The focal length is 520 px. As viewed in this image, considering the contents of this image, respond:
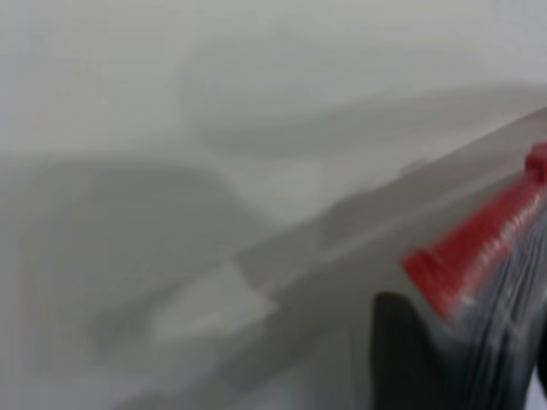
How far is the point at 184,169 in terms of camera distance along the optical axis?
131 mm

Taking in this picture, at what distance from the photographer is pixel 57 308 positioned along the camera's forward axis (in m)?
0.117

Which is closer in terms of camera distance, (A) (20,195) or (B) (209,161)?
(A) (20,195)

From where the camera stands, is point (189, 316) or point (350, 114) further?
point (350, 114)

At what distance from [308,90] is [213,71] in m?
0.030

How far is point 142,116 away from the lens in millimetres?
127

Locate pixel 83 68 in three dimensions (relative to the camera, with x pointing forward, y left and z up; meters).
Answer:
(0.122, 0.045, 0.033)

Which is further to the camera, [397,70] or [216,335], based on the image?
[397,70]

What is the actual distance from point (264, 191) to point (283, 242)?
0.053ft

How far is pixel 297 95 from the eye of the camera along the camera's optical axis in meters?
0.150

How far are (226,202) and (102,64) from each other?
0.146 feet

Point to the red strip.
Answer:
(470,255)

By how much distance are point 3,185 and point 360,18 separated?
11.3 cm

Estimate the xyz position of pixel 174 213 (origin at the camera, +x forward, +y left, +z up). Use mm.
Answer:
(129, 26, -1)

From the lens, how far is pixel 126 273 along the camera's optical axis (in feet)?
0.410

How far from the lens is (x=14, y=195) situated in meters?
0.112

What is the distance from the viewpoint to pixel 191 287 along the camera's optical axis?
13.3cm

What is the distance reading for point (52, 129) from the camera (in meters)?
0.117
